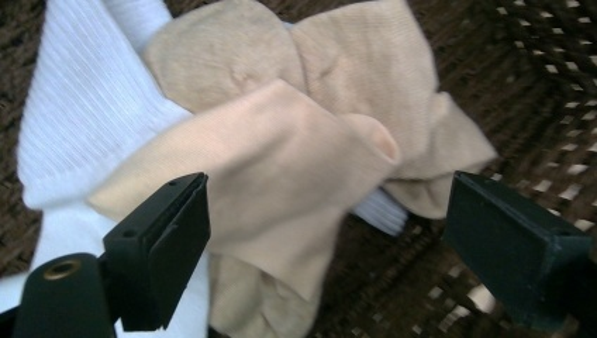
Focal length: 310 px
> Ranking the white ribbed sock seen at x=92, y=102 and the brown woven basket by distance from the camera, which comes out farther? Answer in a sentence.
I think the brown woven basket.
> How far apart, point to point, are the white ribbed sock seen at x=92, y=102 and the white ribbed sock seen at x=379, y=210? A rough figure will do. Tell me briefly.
5 in or so.
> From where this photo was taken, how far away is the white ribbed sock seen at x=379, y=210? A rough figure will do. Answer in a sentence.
I'd say 6 in.
